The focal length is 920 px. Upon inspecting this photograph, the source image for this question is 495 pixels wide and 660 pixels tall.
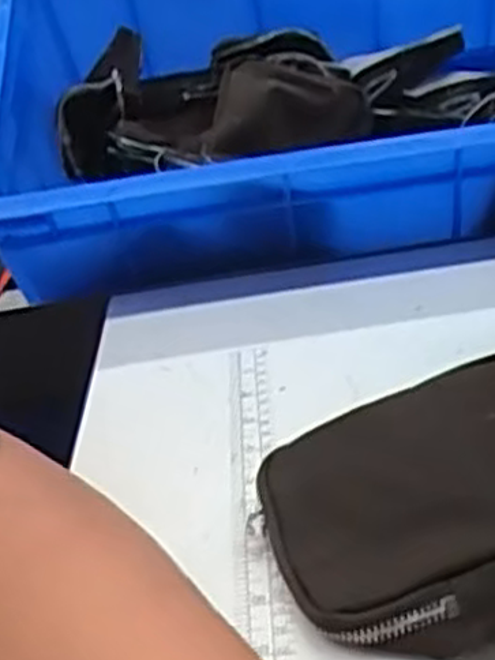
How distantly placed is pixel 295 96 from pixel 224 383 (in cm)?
24.0

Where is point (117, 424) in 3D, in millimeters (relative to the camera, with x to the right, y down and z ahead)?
(-73, 54, 542)

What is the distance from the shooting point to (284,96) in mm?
649

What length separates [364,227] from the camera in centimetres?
61.2

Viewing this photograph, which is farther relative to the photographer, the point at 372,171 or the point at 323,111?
the point at 323,111

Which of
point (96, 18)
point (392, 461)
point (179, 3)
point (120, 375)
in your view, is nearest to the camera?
point (392, 461)

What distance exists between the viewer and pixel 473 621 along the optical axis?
31.2 centimetres

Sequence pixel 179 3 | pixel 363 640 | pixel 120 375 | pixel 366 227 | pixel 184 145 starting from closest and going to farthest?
pixel 363 640
pixel 120 375
pixel 366 227
pixel 184 145
pixel 179 3

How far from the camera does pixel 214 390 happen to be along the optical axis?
0.52m

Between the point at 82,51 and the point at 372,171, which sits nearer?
the point at 372,171

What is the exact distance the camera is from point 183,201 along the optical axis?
1.960ft

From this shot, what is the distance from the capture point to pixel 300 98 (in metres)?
0.65

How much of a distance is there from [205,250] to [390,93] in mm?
268

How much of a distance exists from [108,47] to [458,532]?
610mm

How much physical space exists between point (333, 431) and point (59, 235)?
283mm

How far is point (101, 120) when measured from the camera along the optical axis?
726 millimetres

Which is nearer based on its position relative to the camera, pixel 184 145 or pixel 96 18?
pixel 184 145

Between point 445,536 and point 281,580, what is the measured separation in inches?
2.79

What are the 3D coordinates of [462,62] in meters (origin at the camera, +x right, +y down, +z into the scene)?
(0.187, -0.234, 0.783)

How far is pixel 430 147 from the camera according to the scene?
1.872 feet

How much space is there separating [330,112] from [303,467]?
34.5cm

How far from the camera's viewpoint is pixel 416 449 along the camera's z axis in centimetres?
36.5

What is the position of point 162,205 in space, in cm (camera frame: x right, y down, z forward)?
(-5.4, -8.0, 59.8)
